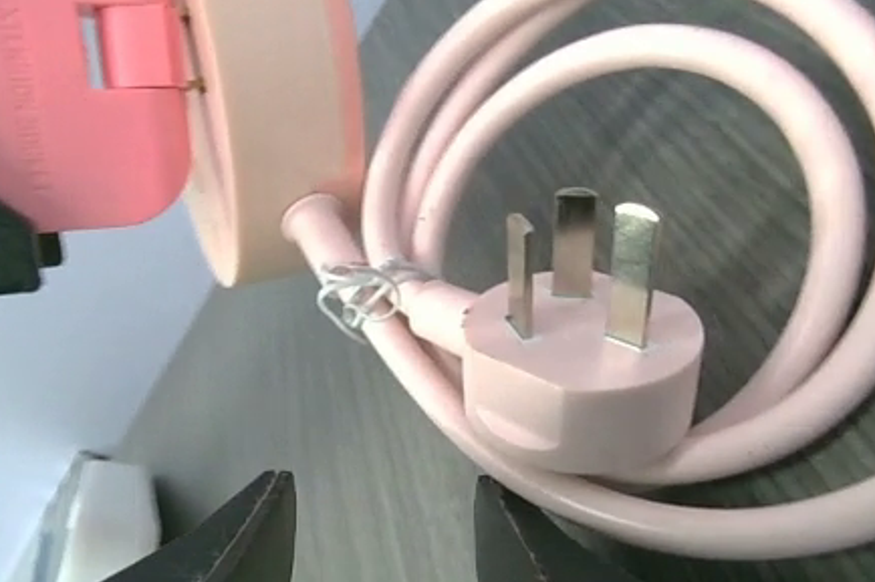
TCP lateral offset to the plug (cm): right by 2.8
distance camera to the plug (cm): 10.6
